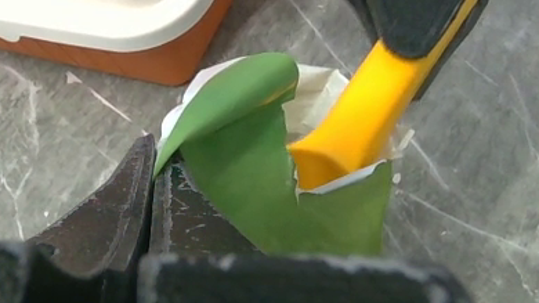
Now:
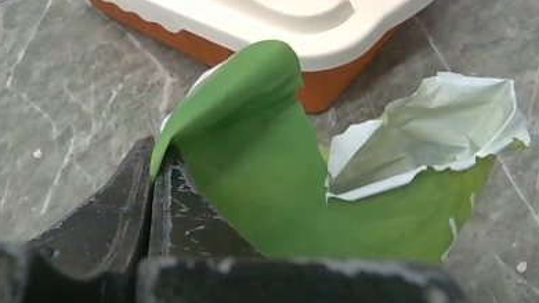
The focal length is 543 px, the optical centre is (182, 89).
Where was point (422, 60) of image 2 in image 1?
[272, 4]
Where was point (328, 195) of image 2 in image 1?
moved
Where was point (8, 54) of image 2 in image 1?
out of view
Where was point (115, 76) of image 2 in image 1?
out of view
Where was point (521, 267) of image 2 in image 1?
[397, 179]
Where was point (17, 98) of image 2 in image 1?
out of view
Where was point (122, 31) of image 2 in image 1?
out of view
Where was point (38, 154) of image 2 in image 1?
out of view
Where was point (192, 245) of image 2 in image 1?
on the gripper
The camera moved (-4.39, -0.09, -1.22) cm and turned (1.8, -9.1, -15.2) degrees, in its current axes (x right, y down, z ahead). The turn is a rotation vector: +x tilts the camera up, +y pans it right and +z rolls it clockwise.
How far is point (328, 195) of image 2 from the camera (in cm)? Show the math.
Same point in image 1: it moved, so can't triangulate
Depth ≈ 17.4 cm
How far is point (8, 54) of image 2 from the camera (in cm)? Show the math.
Same point in image 1: out of view, so can't triangulate
Depth ≈ 62.6 cm
